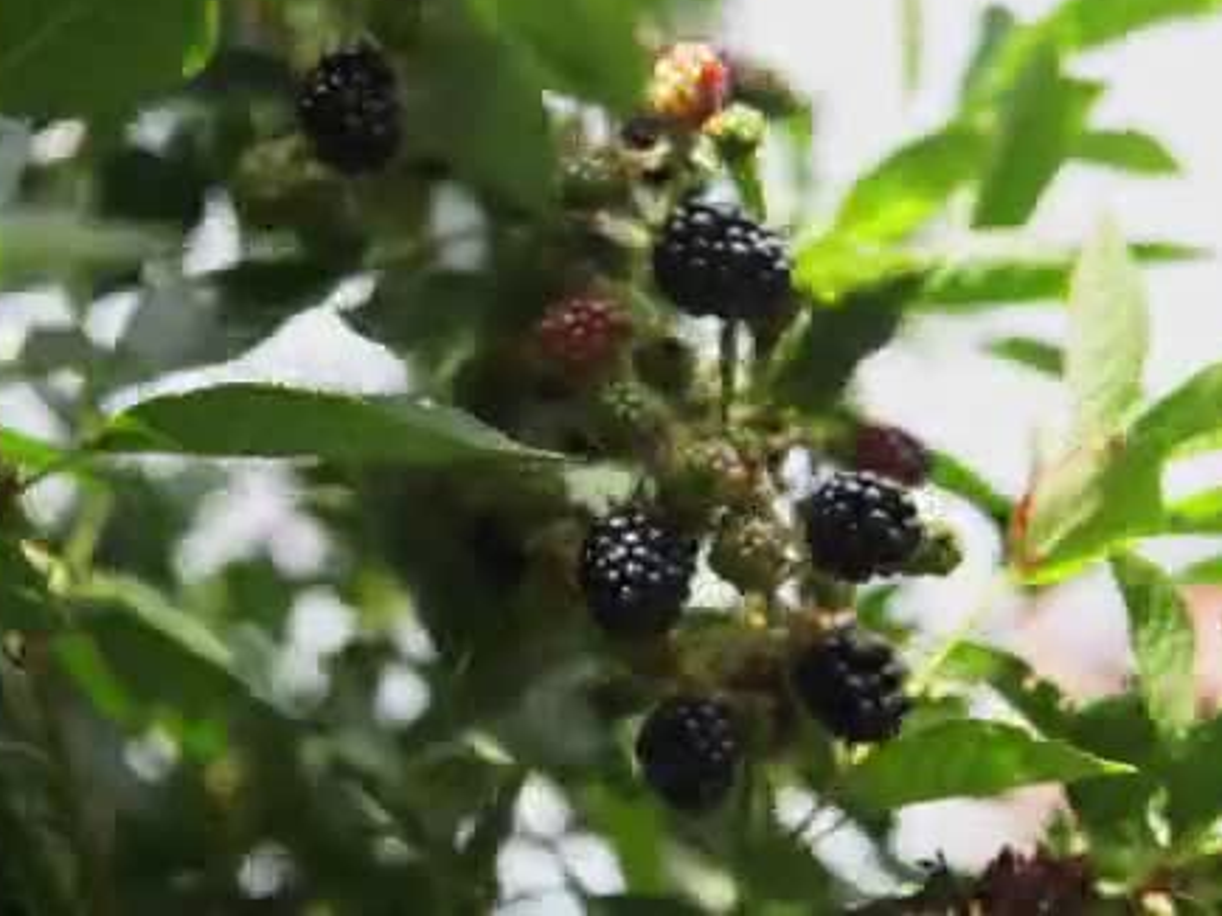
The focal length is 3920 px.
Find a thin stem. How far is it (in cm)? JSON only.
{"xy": [728, 363], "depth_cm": 63.1}
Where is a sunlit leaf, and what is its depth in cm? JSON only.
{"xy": [964, 765], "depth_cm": 60.7}
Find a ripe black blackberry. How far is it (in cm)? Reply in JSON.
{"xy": [723, 265], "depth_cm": 60.6}
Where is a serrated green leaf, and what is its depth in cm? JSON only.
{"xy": [310, 428], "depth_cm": 52.4}
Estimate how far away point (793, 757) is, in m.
0.652
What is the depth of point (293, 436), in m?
0.527
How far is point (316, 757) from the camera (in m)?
0.726
